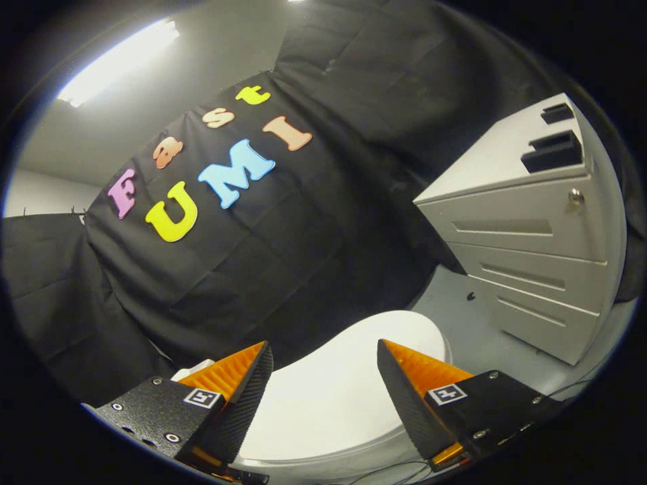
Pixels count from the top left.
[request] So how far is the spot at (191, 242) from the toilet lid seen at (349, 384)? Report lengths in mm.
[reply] 1031
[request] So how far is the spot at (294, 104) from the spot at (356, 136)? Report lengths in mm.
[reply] 503
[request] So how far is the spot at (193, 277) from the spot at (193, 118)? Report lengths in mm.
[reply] 1195
